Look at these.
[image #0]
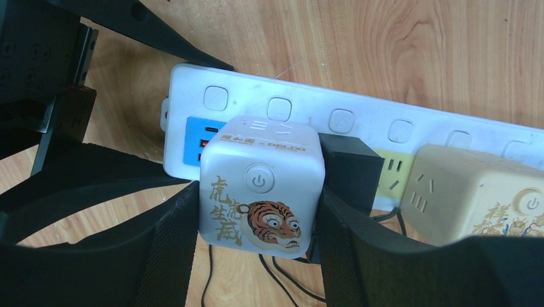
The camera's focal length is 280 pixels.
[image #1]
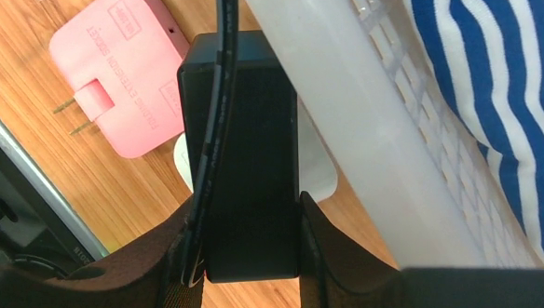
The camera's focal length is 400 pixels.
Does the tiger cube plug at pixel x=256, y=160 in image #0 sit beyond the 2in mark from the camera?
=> Yes.
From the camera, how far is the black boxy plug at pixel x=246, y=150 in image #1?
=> 4.5in.
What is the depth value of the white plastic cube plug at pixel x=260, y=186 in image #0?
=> 4.9in.
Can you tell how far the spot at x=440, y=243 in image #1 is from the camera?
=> 3.3in.
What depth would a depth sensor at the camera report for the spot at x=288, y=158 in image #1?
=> 4.6in.
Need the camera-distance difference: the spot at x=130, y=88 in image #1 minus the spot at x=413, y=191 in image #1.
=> 3.6in.
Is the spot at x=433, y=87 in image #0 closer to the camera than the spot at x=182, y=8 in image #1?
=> No.
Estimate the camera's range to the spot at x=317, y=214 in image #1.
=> 4.7in.
